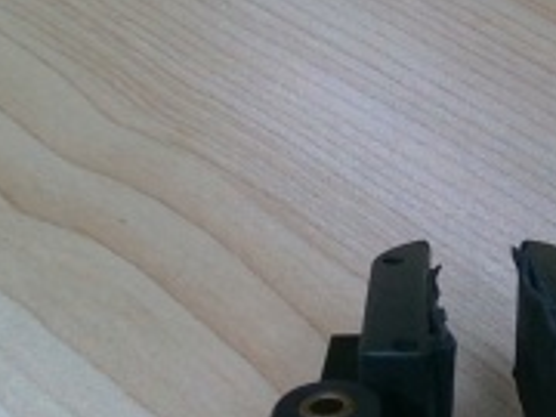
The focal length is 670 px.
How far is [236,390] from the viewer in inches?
4.90

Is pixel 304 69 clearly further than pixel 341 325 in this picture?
Yes

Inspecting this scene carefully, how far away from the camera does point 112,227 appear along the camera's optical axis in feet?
0.48

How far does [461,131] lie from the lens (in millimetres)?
138

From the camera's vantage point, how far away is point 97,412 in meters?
0.13

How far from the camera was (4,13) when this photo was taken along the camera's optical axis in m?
0.18

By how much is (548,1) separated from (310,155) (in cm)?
6.6

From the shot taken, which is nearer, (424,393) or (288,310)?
(424,393)

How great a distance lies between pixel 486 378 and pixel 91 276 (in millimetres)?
80

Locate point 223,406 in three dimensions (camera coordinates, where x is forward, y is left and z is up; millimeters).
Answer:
(124, 9, -36)

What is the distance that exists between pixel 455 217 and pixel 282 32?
63mm

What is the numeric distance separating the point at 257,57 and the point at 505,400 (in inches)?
3.71

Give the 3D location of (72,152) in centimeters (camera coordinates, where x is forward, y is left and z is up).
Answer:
(15.9, 4.3, 1.2)

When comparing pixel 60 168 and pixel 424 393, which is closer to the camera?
pixel 424 393

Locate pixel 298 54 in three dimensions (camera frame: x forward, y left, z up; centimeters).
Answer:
(15.8, -0.5, 3.5)

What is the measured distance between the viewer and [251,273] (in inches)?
5.31

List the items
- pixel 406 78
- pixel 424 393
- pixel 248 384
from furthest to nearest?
1. pixel 406 78
2. pixel 248 384
3. pixel 424 393

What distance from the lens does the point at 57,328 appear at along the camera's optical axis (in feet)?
0.46

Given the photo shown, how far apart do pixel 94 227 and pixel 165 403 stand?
0.04 meters

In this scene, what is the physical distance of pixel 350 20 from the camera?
15.9cm

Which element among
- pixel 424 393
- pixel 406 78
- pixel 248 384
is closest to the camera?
pixel 424 393

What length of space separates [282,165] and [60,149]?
5.0cm

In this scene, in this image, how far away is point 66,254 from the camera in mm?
147
